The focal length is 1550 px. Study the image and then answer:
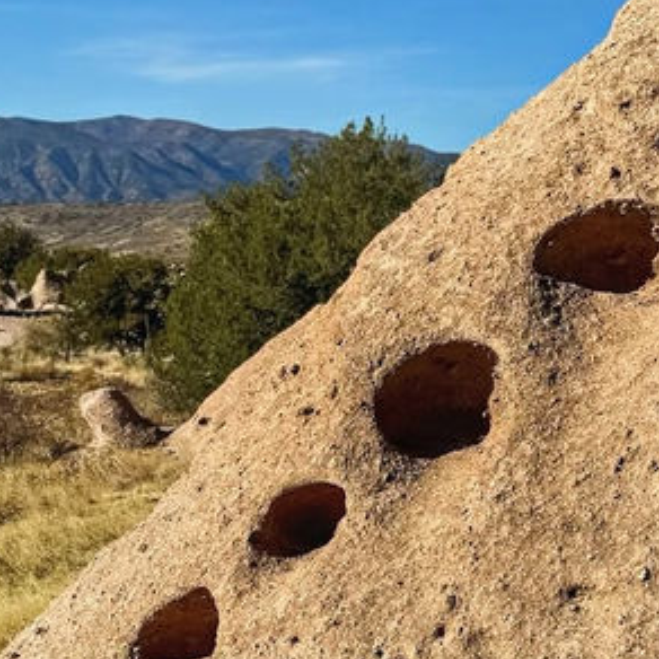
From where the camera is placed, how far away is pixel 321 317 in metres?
6.84

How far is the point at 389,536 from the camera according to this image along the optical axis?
591 centimetres

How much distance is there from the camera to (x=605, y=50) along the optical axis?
6.68 metres

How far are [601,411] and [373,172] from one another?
48.2 feet

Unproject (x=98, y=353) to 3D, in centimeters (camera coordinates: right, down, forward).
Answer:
(-473, 51, 3245)

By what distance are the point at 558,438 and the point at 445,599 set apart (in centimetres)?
76

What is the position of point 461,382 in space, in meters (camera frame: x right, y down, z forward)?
(0.56, 0.22, 6.52)

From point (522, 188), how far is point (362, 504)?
4.88 ft

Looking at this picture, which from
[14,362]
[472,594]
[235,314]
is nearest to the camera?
[472,594]

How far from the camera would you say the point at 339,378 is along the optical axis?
6.34 meters

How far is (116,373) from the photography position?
27758 mm

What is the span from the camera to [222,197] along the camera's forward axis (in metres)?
23.8

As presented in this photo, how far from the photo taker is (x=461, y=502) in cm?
584

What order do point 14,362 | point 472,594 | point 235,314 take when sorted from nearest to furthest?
point 472,594, point 235,314, point 14,362

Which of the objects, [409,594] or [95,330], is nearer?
[409,594]

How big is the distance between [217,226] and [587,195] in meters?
14.5

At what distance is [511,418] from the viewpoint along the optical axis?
5951 mm

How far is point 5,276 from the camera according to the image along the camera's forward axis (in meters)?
50.6

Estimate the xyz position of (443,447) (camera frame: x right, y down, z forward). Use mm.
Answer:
(478, 498, 6492)

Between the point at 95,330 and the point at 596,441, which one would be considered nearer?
the point at 596,441

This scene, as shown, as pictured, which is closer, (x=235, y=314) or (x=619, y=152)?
(x=619, y=152)

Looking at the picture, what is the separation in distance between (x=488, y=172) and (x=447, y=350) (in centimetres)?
85

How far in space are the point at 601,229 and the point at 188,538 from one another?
83.9 inches
